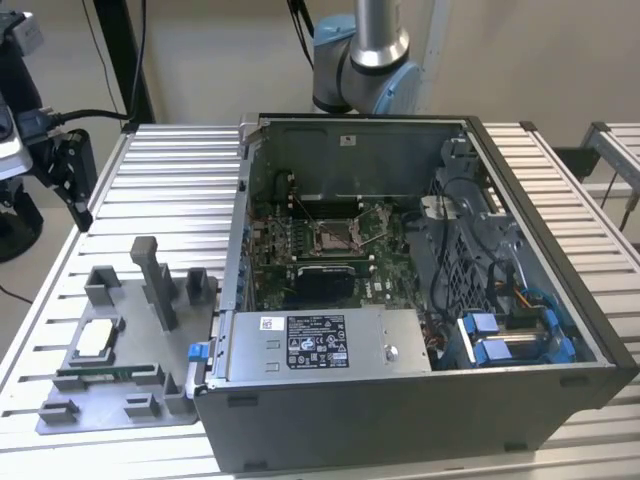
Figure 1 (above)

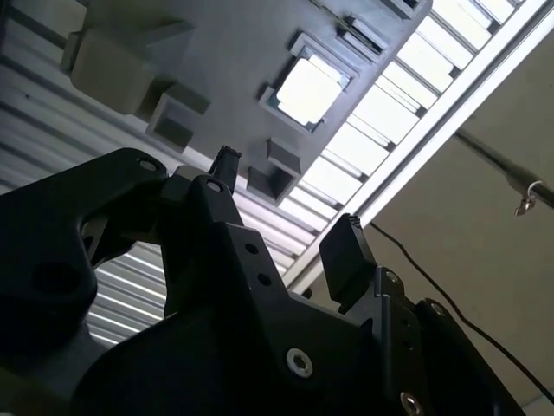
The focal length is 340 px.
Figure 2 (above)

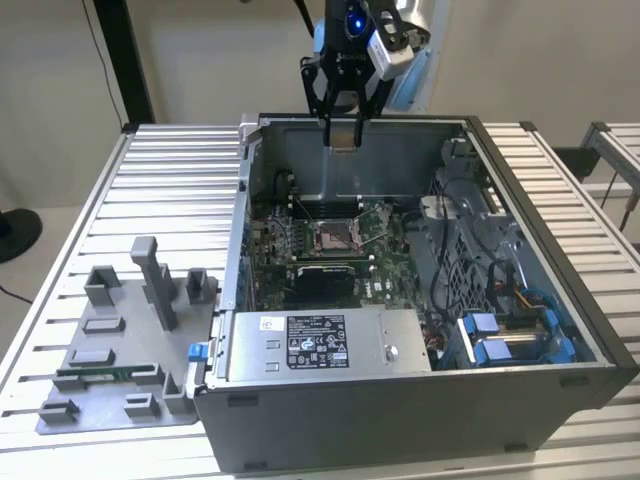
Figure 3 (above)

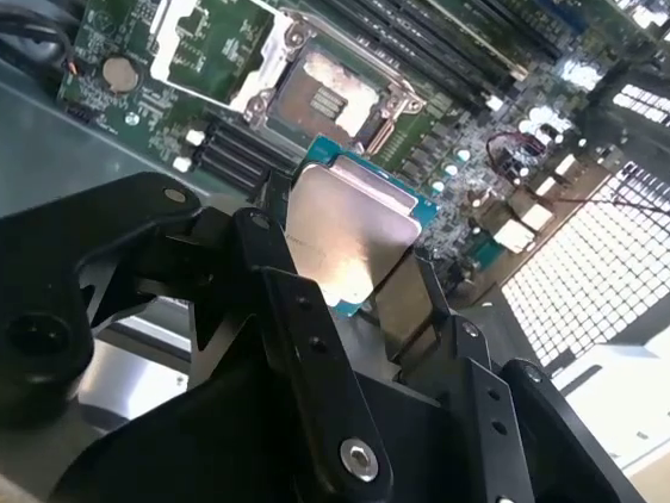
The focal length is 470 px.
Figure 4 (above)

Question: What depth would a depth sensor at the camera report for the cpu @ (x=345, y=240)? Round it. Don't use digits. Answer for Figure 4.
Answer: fifteen centimetres

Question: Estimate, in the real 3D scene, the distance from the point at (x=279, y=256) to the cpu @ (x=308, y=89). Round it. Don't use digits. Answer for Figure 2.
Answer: nineteen centimetres

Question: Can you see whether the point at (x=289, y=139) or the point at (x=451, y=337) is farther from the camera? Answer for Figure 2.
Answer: the point at (x=289, y=139)

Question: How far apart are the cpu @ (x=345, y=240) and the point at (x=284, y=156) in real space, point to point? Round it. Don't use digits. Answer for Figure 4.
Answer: eighteen centimetres

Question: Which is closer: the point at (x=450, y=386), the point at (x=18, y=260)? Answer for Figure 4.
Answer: the point at (x=18, y=260)

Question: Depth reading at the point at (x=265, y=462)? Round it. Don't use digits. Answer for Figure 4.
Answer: six centimetres

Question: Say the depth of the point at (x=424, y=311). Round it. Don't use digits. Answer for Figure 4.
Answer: thirteen centimetres

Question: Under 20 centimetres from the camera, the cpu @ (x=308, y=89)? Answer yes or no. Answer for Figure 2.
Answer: no

